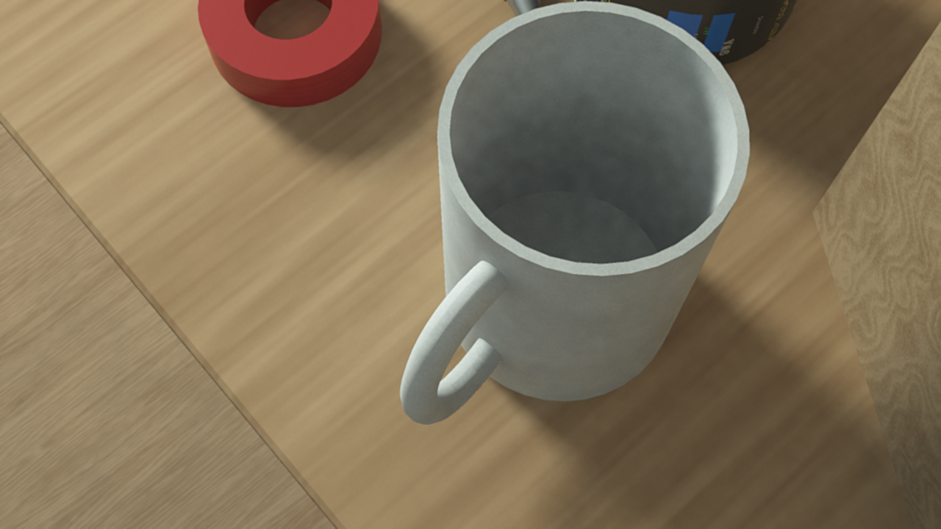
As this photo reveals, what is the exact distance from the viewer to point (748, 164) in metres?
0.400

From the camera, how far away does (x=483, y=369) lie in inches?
13.36

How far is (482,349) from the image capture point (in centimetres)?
34.0

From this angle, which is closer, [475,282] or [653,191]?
[475,282]

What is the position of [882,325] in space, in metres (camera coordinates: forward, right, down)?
(0.350, 0.129, 0.019)

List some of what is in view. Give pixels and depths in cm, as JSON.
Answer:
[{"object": "mug", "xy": [575, 183], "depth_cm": 38.5}]

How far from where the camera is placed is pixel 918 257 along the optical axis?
1.045 feet

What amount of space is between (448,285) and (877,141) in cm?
13.6

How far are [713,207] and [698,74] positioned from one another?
1.41 inches

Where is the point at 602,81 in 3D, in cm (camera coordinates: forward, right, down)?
(32.3, 3.8, -5.3)

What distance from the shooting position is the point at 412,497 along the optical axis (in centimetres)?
35.4

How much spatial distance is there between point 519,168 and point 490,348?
0.065m

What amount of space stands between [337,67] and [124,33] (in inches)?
3.50

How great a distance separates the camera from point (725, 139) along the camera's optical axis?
289 mm

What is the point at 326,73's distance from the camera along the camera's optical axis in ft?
1.293

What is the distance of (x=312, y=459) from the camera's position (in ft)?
1.177

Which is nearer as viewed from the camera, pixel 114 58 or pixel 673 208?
pixel 673 208

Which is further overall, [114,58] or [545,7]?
[114,58]
